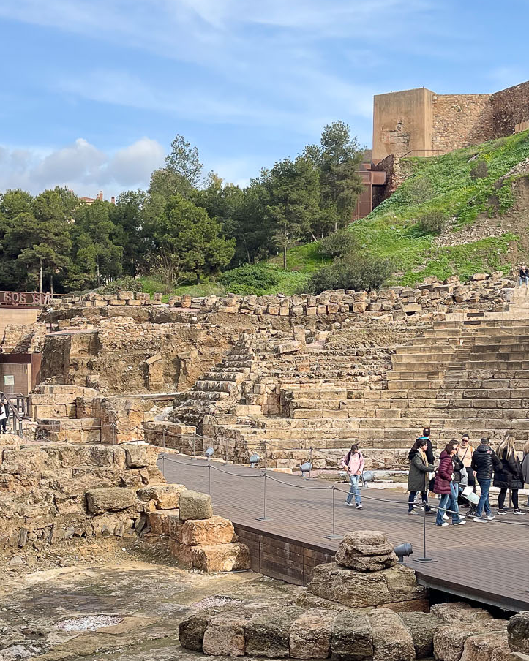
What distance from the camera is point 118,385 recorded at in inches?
1305

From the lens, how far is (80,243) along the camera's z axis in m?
53.6

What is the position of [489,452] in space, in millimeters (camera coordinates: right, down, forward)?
(3188, 1724, 13856)

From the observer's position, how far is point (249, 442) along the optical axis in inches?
813

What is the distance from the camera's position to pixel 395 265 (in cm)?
4527

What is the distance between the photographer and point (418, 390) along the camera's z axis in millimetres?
22862

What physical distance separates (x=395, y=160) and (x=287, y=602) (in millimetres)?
56844

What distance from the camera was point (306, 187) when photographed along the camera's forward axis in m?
53.0

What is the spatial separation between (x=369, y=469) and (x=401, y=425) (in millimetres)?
2349

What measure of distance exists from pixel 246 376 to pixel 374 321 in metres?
5.46

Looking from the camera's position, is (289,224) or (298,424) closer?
(298,424)

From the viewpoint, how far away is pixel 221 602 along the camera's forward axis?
10.5 m

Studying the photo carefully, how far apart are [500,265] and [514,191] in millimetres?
5267

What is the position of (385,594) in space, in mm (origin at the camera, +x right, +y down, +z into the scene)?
(1199, 2596, 9526)

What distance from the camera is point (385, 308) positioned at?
98.3 feet

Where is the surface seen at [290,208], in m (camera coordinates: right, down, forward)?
(1.38, -6.24, 52.30)

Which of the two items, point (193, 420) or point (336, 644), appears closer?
point (336, 644)

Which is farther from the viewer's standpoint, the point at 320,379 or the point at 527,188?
the point at 527,188

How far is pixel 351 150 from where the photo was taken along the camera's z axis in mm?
57565

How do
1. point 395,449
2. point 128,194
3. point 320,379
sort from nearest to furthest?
point 395,449
point 320,379
point 128,194

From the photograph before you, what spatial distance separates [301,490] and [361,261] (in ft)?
90.3

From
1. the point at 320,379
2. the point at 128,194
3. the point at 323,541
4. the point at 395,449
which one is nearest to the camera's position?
the point at 323,541

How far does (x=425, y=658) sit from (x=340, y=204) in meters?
48.8
